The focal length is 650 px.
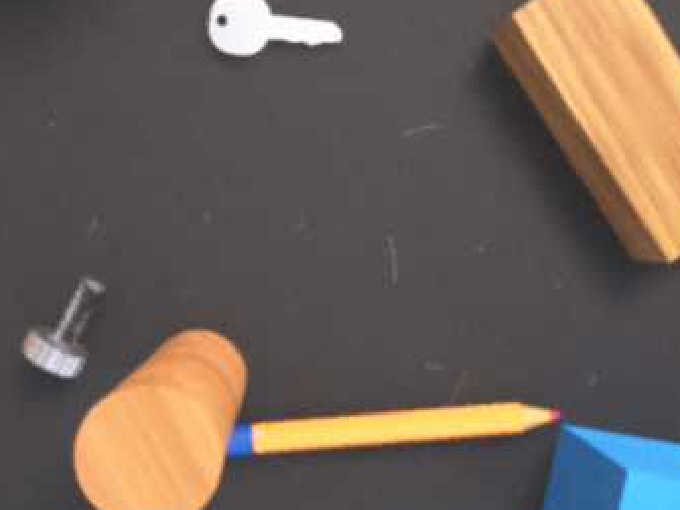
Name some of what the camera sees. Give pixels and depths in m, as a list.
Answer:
- pencil (384,429): 0.208 m
- key (260,27): 0.207 m
- bolt (61,340): 0.196 m
- cylinder (163,433): 0.133 m

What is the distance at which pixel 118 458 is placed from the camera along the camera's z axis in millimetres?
133

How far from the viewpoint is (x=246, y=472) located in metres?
0.214

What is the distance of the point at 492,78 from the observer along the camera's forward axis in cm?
21.7

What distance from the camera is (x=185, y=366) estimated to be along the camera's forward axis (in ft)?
0.513

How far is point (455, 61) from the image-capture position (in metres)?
0.216

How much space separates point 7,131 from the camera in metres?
0.205

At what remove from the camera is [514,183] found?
21.8 centimetres

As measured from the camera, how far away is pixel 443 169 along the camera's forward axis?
21.6cm
